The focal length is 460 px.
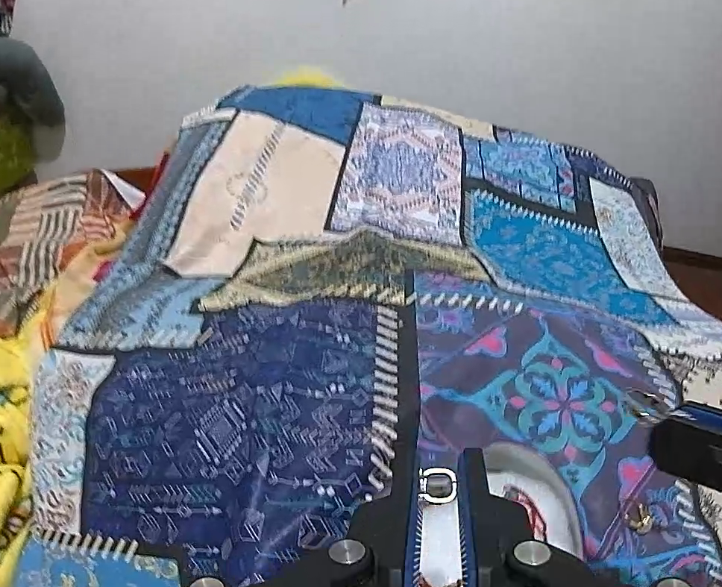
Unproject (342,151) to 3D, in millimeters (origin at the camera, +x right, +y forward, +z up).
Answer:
(-31, 639, 205)

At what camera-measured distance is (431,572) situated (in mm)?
159

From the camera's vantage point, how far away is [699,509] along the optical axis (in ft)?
0.702

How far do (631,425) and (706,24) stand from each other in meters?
1.694

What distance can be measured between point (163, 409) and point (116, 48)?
1432 millimetres

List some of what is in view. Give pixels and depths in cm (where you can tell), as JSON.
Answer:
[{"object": "small silver ring", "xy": [439, 485]}, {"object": "white dish", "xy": [546, 503], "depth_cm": 18.0}, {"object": "bedspread", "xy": [262, 406], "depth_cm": 23.9}]

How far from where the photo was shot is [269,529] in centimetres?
18.7

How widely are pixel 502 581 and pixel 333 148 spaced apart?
629 millimetres

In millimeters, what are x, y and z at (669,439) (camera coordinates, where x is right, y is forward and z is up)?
(92, 110, -43)

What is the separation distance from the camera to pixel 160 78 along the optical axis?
4.103ft

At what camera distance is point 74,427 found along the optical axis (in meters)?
0.256

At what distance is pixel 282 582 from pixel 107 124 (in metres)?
1.642

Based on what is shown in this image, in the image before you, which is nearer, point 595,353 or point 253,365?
point 253,365

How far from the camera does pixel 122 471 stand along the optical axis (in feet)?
0.748

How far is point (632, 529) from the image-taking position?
0.658ft

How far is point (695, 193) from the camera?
1.502 meters

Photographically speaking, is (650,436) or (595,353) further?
(595,353)

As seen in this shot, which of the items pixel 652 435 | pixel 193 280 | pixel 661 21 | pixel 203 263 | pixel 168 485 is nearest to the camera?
pixel 652 435
